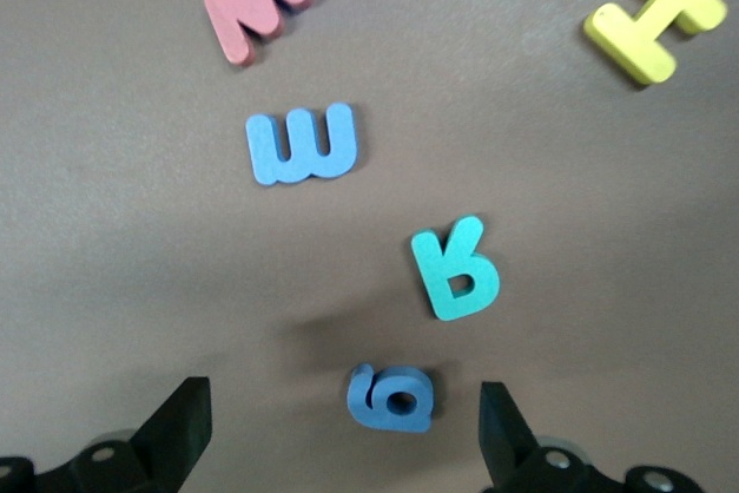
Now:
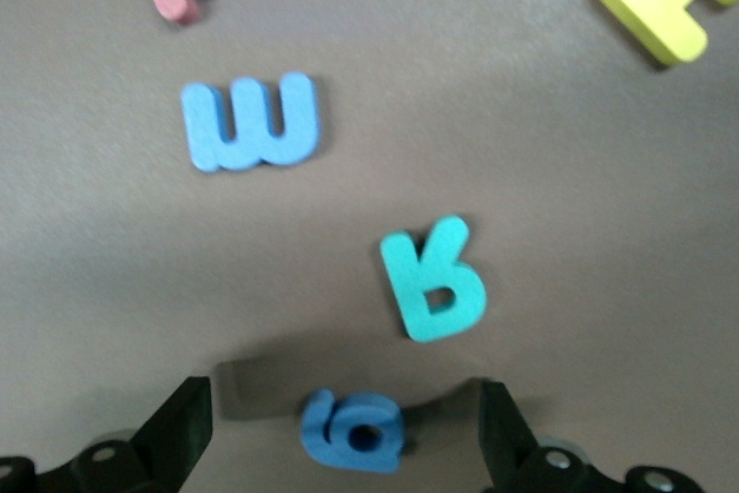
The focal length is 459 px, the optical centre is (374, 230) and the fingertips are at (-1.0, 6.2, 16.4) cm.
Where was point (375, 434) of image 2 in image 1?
[409, 400]
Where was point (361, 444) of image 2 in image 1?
[398, 408]
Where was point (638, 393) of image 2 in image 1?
[632, 361]
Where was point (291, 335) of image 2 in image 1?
[336, 318]
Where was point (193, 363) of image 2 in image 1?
[254, 344]
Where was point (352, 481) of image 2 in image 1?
[391, 442]
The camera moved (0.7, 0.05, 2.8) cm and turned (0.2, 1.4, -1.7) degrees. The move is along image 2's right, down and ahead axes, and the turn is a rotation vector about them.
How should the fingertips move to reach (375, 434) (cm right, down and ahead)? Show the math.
In image 1: (409, 400)
Lens distortion: small
Without the rotation = (409, 400) rotated by (-0.2, -1.4, 1.7) degrees = (393, 402)
Disparity in y = 402 - 434 = -32 px
Pixels from centre = 402 - 230 = 172 px
Depth = (focal length * move down - pixels from centre * move ahead) / disparity = (459 * 0.05 - 172 * 2.8) / (-32) = (22.95 - 481.6) / (-32) = -458.65 / (-32) = 14.3 cm
Right of the camera = (x - centre x) * depth / focal length = (375 - 374) * 14.3 / 459 = 0.0 cm
Down from the camera = (y - centre y) * depth / focal length = (434 - 230) * 14.3 / 459 = 6.4 cm
From the fingertips = (right, down, depth) - fingertips = (0.0, 6.4, 14.3) - (-1.0, 6.2, 16.4) = (1.0, 0.2, -2.1) cm
Between the fingers? yes
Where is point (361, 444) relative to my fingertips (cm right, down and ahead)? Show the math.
In image 1: (398, 408)
Lens distortion: small
Without the rotation = (398, 408) rotated by (-0.2, -1.4, 1.7) degrees = (381, 410)
Disparity in y = 410 - 444 = -34 px
Pixels from centre = 410 - 230 = 180 px
Depth = (focal length * move down - pixels from centre * move ahead) / disparity = (459 * 0.05 - 180 * 2.8) / (-34) = (22.95 - 504) / (-34) = -481.05 / (-34) = 14.1 cm
Right of the camera = (x - centre x) * depth / focal length = (361 - 374) * 14.1 / 459 = -0.4 cm
Down from the camera = (y - centre y) * depth / focal length = (444 - 230) * 14.1 / 459 = 6.6 cm
From the fingertips = (right, down, depth) - fingertips = (-0.4, 6.6, 14.1) - (-1.0, 6.2, 16.4) = (0.6, 0.4, -2.3) cm
Between the fingers? yes
